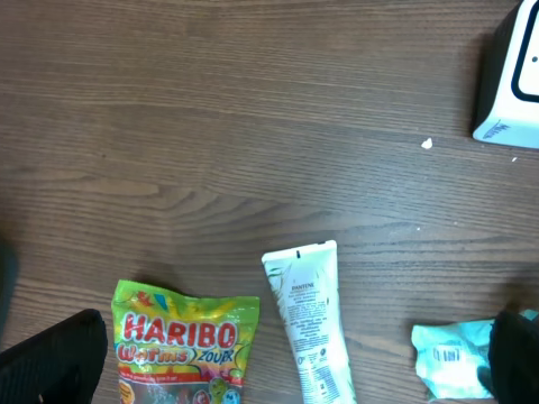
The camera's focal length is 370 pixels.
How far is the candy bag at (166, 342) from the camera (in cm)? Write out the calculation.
Actual size ≈ 12.9 cm
Endpoints: (115, 342), (252, 342)
Size in pixels = 252 − 115 = 137 px
Depth = focal length × actual size / size in pixels = 370 × 12.9 / 137 = 34.8 cm
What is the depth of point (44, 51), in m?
0.419
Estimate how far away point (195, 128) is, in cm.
40.0
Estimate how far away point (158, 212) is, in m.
0.395
